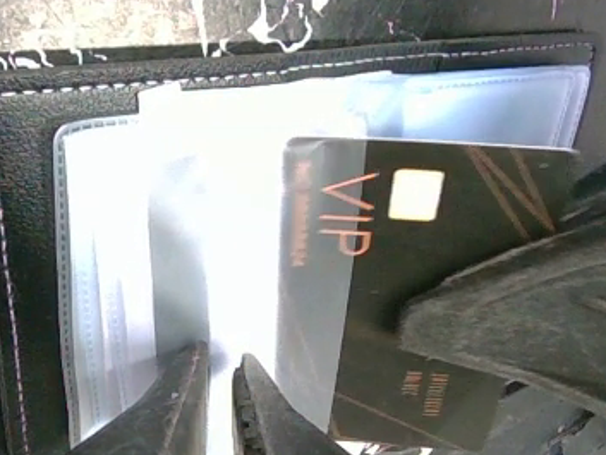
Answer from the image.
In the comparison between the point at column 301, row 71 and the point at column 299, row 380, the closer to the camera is the point at column 301, row 71.
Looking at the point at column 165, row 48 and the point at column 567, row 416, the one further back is the point at column 567, row 416.
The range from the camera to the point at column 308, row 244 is 0.144 m.
